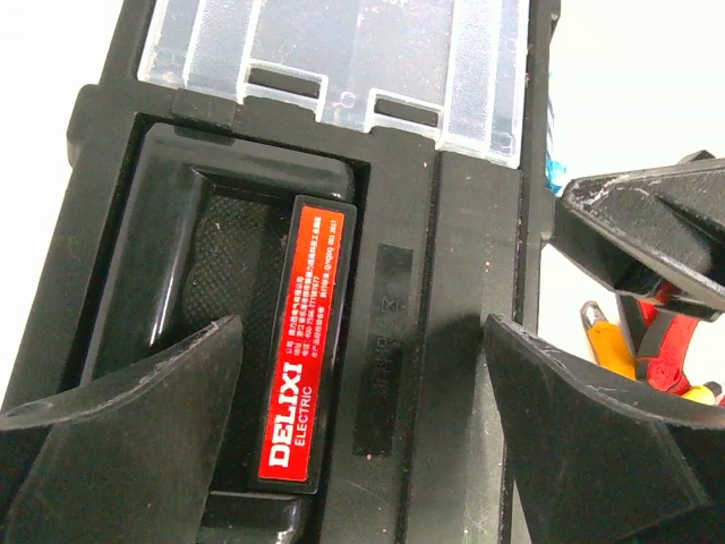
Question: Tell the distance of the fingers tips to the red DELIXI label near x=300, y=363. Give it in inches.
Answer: The red DELIXI label near x=300, y=363 is 0.9 in away.

